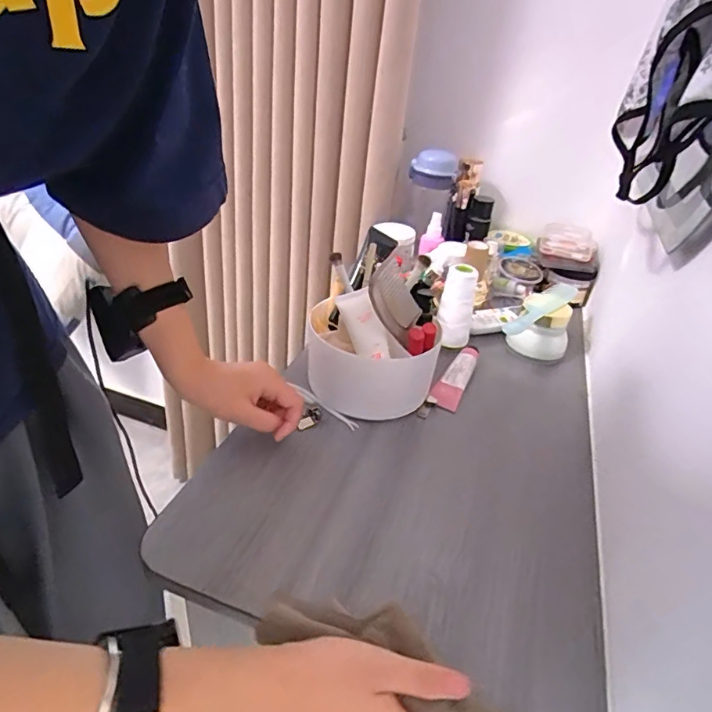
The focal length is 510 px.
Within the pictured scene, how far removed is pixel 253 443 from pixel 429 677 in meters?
0.272

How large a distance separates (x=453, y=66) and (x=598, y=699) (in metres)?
0.976

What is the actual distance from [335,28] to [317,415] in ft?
1.965

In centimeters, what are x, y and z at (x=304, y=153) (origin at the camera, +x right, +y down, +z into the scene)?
(-8.7, -34.3, 87.1)

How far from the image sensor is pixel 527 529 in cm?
45.5

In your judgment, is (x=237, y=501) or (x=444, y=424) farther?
(x=444, y=424)

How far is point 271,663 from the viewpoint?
30.3 cm

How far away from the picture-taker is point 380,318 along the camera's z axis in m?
0.470

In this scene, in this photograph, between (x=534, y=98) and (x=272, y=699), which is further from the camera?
(x=534, y=98)

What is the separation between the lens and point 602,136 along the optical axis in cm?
71.1

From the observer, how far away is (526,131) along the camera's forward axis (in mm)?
855

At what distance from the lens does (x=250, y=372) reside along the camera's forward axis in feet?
1.567

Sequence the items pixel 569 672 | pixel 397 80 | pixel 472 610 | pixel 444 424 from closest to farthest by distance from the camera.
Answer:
pixel 569 672
pixel 472 610
pixel 444 424
pixel 397 80

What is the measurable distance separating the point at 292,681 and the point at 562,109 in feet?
2.680

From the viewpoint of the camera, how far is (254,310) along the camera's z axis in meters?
1.031

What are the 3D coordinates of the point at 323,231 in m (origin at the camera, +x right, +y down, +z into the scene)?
(-0.059, -0.225, 0.926)

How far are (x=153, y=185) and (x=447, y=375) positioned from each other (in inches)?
15.48

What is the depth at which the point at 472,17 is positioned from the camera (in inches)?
35.25

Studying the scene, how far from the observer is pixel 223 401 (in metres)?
0.465

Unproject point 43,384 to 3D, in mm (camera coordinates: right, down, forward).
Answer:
(-295, 27, 484)

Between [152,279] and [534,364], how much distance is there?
0.481 meters

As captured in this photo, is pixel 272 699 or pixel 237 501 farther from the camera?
pixel 237 501

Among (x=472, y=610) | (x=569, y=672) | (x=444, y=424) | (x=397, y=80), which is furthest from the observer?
(x=397, y=80)
